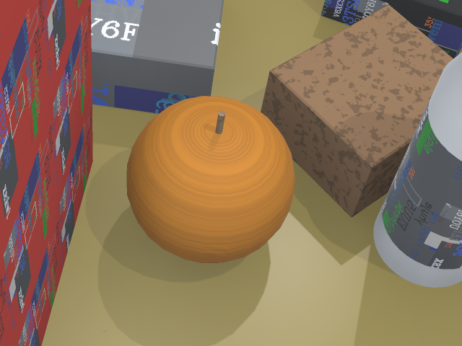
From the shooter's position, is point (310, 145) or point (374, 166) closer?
point (374, 166)

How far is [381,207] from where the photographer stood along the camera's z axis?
0.372 m

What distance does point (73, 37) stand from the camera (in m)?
0.289

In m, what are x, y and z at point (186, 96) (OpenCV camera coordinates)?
(-0.019, -0.033, 0.391)

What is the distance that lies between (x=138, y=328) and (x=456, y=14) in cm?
20.9

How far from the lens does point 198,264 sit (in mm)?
360

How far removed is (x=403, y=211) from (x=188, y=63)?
0.107 m

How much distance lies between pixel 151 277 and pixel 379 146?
103 millimetres

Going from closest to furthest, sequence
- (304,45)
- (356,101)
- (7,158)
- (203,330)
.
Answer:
(7,158)
(203,330)
(356,101)
(304,45)

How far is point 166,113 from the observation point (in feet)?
1.103

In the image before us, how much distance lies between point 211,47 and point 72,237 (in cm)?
9.9

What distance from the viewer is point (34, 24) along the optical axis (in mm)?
230

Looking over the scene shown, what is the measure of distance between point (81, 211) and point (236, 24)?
131mm

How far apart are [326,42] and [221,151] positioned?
3.74 inches

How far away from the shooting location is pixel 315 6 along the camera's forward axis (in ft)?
1.494

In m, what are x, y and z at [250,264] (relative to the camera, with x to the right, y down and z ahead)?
(0.008, 0.037, 0.363)

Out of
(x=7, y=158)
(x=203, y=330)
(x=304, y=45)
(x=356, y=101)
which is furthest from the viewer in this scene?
(x=304, y=45)

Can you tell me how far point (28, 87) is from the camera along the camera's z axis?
0.236 m

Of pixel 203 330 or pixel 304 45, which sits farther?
pixel 304 45

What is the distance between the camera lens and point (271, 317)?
13.77 inches

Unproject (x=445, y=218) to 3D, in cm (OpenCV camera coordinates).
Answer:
(7.8, 1.7, 32.9)

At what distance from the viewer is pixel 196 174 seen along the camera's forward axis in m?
0.317

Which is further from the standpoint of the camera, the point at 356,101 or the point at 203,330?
the point at 356,101
